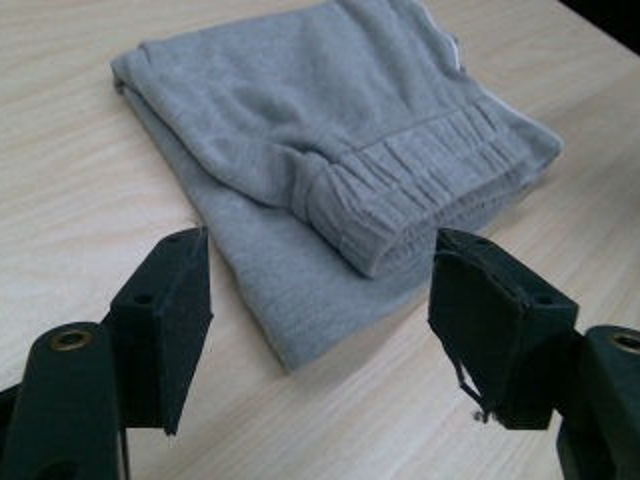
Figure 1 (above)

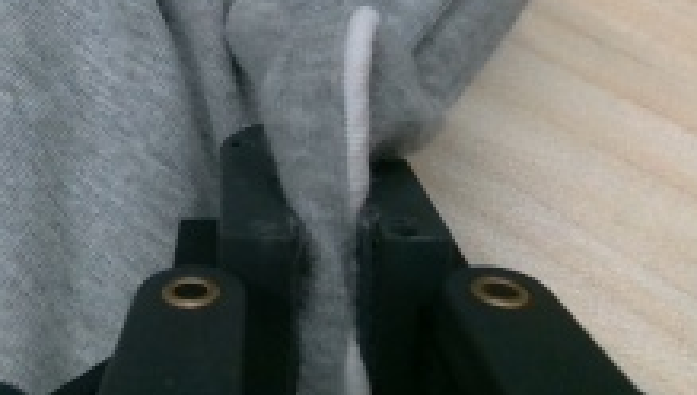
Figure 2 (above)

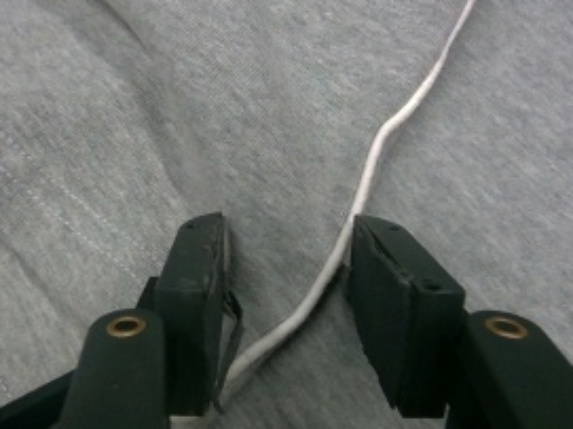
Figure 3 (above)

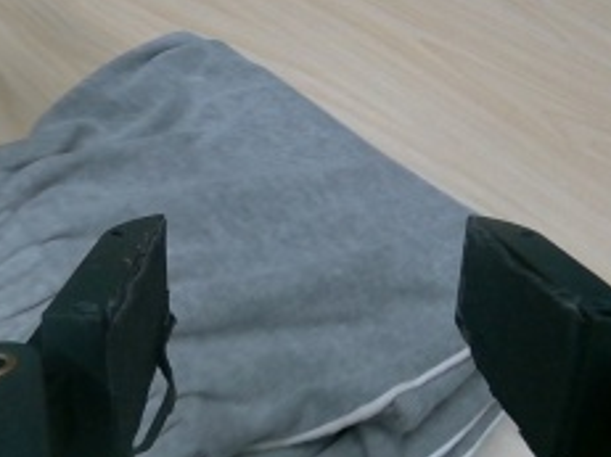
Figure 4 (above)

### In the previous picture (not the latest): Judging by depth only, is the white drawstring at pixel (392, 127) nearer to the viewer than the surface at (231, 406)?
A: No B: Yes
A

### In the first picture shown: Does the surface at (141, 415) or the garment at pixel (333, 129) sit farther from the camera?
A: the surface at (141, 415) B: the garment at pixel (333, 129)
B

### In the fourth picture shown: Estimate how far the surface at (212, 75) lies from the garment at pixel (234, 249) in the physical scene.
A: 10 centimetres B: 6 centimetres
A

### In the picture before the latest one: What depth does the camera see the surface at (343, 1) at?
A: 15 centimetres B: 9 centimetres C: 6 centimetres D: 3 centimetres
A

